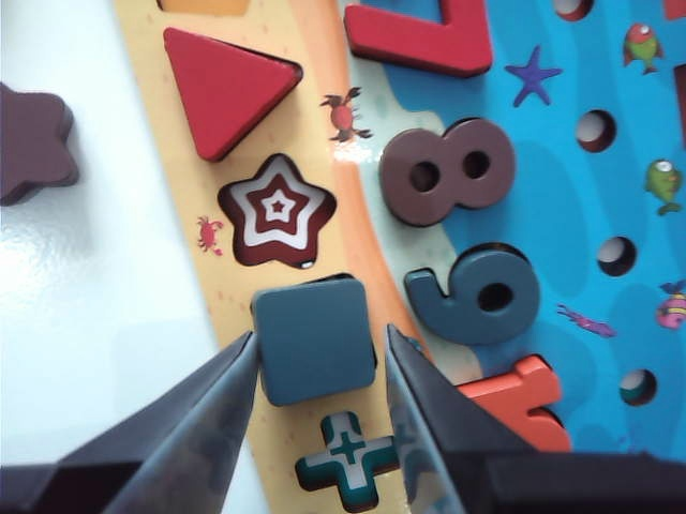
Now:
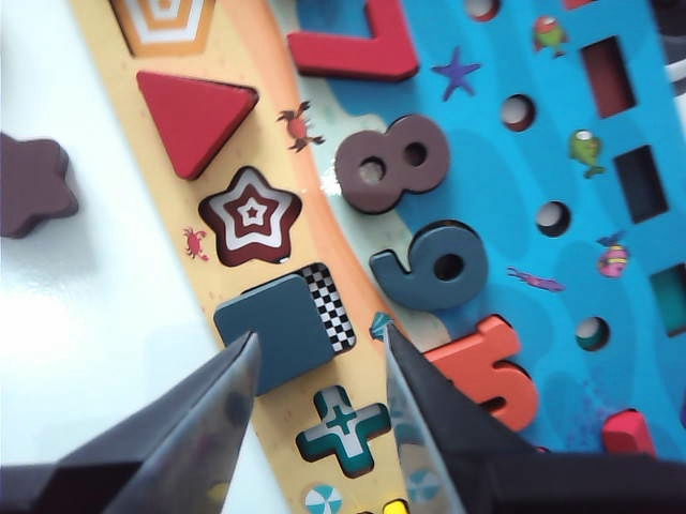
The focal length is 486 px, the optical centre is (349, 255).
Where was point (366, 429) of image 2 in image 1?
[373, 461]
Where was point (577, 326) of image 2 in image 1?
[622, 376]
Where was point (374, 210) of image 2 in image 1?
[418, 222]
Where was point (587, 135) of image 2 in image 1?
[668, 166]
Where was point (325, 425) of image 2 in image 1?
[329, 452]
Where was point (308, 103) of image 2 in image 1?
[358, 89]
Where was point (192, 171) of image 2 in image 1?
[216, 153]
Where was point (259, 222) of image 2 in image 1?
[285, 218]
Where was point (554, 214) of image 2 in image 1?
[618, 251]
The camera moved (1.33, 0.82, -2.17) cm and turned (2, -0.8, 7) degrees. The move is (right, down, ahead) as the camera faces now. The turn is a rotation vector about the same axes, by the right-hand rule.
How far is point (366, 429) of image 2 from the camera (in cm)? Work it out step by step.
Same point in image 1: (373, 461)
Lens distortion: small
Without the rotation = (373, 461) rotated by (-2, 0.8, -7) degrees = (407, 477)
Disparity in y = 477 - 429 = 48 px
Pixels from centre = 477 - 255 = 222 px
Depth = (focal length * move down - pixels from centre * move ahead) / disparity = (486 * 0.82 - 222 * (-2.17)) / 48 = (398.52 - (-481.74)) / 48 = 880.26 / 48 = 18.3 cm
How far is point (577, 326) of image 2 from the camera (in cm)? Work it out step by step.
Same point in image 1: (622, 376)
Lens distortion: small
Without the rotation = (622, 376) rotated by (-2, 0.8, -7) degrees = (647, 360)
Disparity in x = 647 - 577 = 70 px
Pixels from centre = 647 - 349 = 298 px
Depth = (focal length * move right - pixels from centre * move ahead) / disparity = (486 * 1.33 - 298 * (-2.17)) / 70 = (646.38 - (-646.66)) / 70 = 1293.04 / 70 = 18.5 cm
